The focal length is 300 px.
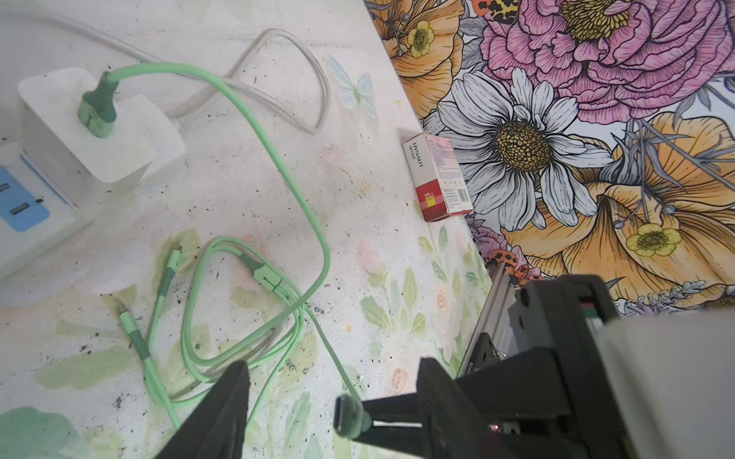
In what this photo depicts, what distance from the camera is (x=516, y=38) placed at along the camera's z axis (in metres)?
0.562

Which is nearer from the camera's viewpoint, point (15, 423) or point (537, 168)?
point (15, 423)

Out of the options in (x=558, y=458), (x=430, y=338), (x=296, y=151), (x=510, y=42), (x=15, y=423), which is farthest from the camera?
(x=510, y=42)

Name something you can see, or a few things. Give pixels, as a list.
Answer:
- green plug (351,415)
- green charging cable (281,165)

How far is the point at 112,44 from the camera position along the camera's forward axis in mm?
220

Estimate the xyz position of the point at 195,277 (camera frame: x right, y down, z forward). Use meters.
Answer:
(-0.134, 0.035, 0.228)

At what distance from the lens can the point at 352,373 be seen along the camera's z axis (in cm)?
32.6

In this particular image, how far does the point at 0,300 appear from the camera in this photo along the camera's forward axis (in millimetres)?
150

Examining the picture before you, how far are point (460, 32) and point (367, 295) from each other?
53.2 centimetres

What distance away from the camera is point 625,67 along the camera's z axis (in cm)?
50.4

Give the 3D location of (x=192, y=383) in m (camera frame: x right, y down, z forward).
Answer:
(-0.125, 0.102, 0.213)

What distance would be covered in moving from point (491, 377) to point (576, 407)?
0.087 feet

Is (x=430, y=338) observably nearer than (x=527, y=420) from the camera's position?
No

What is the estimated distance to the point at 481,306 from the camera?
0.590 metres

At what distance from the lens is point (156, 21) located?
25.3 centimetres

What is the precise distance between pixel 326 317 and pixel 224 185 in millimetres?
159

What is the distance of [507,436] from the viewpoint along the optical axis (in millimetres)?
119

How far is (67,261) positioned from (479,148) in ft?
2.188
